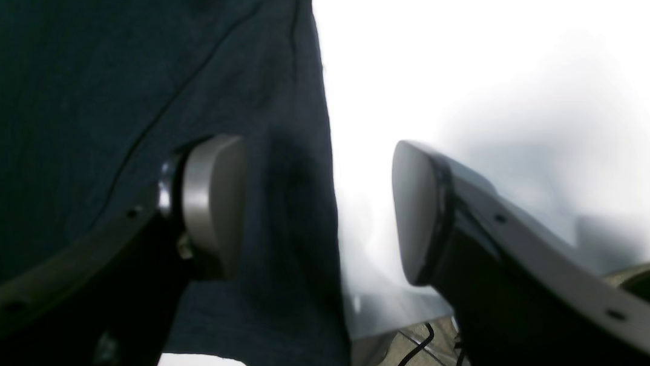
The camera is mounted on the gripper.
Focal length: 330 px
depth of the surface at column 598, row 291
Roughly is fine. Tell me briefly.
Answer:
55 mm.
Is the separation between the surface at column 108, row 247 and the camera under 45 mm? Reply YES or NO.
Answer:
NO.
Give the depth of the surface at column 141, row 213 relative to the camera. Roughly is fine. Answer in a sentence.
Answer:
The surface at column 141, row 213 sits about 78 mm away.
